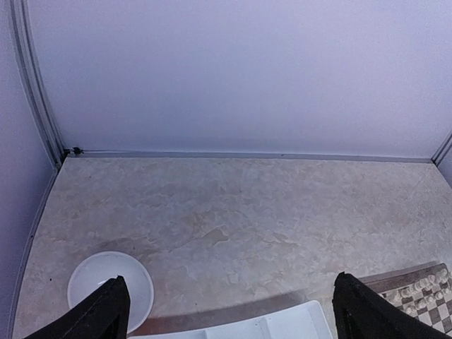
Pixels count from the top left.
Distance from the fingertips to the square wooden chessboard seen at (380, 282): 38.1 cm.
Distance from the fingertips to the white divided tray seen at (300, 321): 29.9 cm.
